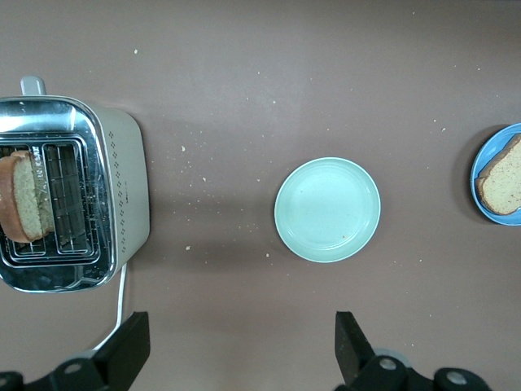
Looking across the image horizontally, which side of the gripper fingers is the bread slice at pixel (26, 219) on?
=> left
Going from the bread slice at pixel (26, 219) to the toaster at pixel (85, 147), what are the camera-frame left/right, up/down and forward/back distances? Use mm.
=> 53 mm to the right, 86 mm up, 26 mm forward
